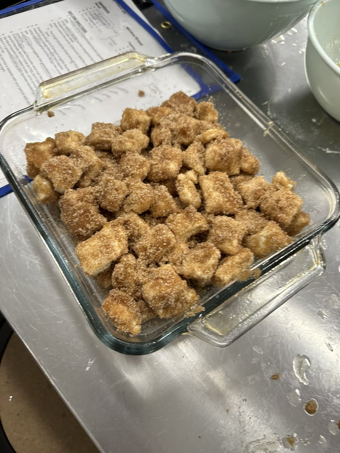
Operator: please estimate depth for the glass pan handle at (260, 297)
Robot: It's about 35.5 cm away.
